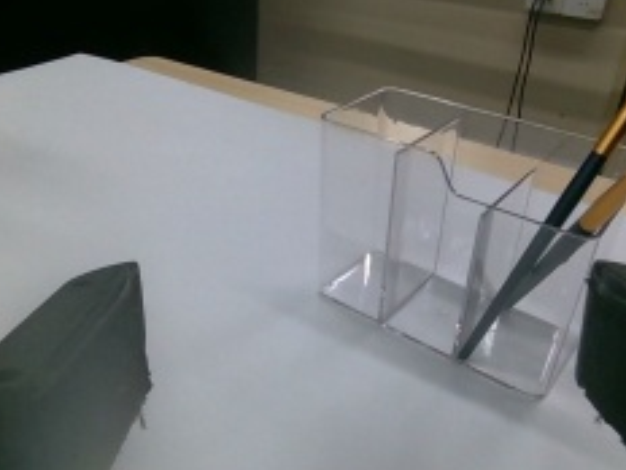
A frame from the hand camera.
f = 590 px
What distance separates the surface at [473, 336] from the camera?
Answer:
about 26.3cm
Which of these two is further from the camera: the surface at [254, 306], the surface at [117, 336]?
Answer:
the surface at [254, 306]
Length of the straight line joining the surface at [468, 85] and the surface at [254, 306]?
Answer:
about 142.1cm
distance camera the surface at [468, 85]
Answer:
about 158.6cm
